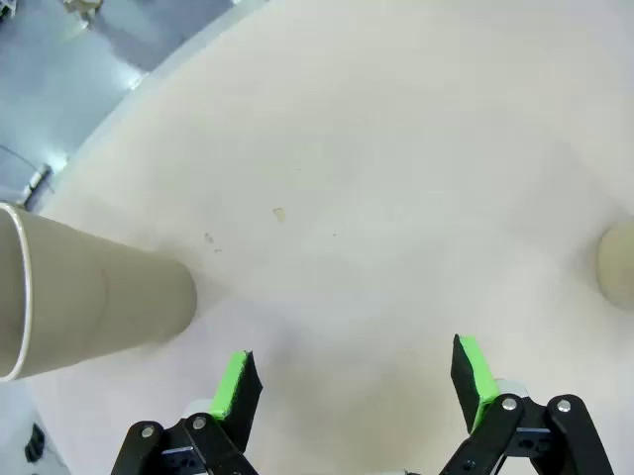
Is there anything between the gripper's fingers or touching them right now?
No, the fingers are open and not holding anything.
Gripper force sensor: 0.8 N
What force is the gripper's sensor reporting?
The gripper's force sensor reads 0.8 N.
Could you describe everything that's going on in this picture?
A gripper with black fingers and bright green pads reaches over a pale, curved-edged table with a few small marks on it. A plain beige cup stands on the left, and part of another beige, rounded object shows at the right edge. Beyond the table, a shiny bluish-grey floor is visible in the upper left corner.
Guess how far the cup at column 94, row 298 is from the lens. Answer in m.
about 0.149 metres
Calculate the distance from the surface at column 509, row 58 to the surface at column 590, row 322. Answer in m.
about 0.215 metres
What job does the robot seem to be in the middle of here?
Possibly picking up or moving cups
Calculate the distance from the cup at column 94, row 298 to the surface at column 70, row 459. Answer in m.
about 0.285 metres
